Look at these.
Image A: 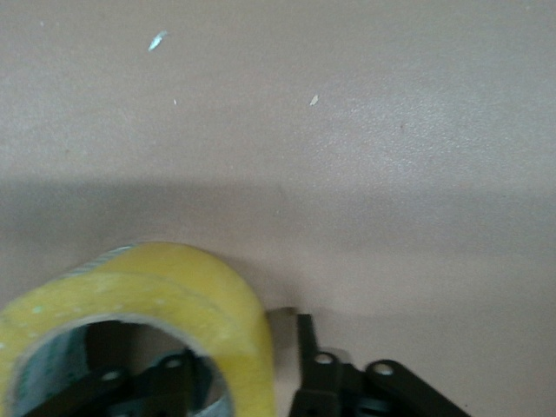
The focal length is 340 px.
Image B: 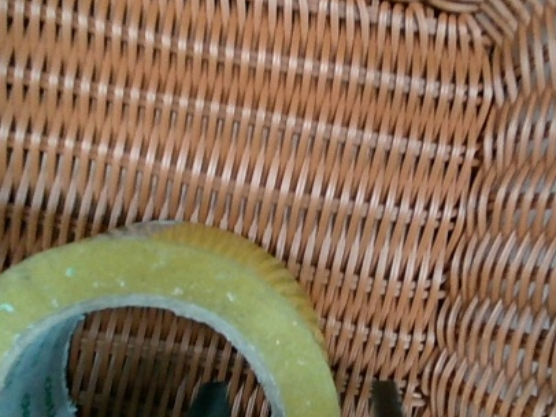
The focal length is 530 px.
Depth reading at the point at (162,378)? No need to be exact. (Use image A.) 11 cm
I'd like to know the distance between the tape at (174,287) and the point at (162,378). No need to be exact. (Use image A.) 3 cm
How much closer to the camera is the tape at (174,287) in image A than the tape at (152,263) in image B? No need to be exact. 3 cm
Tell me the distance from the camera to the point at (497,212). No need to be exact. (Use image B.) 17 cm
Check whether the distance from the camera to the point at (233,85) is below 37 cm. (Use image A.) Yes
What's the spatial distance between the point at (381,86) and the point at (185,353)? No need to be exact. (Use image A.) 14 cm
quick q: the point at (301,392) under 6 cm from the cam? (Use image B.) No
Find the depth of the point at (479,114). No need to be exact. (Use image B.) 18 cm
